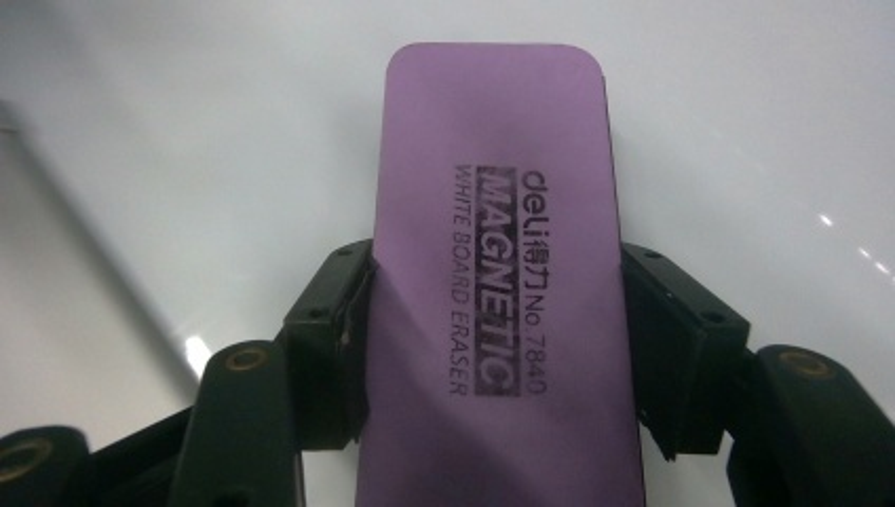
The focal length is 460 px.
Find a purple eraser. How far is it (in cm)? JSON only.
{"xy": [501, 427], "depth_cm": 7.3}
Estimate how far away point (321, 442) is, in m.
0.07
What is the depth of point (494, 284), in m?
0.08
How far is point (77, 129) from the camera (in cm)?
13.2
